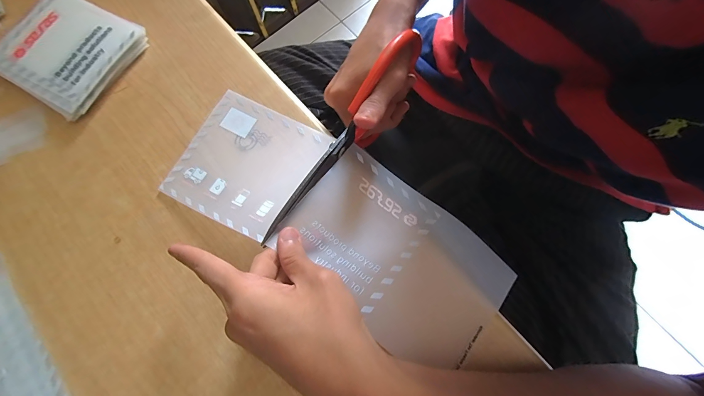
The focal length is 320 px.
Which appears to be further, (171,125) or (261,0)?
(261,0)

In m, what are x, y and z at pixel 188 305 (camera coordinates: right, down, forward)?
(-0.128, 0.083, 0.247)

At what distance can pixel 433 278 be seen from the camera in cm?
22.9

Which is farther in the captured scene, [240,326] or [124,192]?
[124,192]

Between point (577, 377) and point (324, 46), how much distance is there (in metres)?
0.51

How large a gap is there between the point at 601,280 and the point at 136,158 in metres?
0.53

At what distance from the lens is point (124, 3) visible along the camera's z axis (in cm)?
32.5

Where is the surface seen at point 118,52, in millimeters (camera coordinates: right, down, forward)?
(-217, -135, 294)

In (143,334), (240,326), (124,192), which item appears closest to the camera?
(240,326)

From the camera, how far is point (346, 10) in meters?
1.24

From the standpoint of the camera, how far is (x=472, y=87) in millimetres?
403

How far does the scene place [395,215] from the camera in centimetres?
25.2

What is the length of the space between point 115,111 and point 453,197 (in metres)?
0.39

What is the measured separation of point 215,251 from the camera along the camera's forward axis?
25.6 cm

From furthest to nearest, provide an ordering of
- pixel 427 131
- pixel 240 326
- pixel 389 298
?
1. pixel 427 131
2. pixel 389 298
3. pixel 240 326

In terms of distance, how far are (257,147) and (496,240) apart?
0.32 m

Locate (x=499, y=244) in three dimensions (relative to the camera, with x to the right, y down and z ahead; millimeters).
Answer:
(192, 61, 412)

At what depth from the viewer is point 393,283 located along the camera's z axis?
0.22 m

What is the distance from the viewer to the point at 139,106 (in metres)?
0.29

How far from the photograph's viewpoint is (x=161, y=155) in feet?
0.92

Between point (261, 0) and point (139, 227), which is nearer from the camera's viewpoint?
point (139, 227)

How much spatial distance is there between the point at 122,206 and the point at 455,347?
0.29 m

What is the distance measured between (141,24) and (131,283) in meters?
0.25
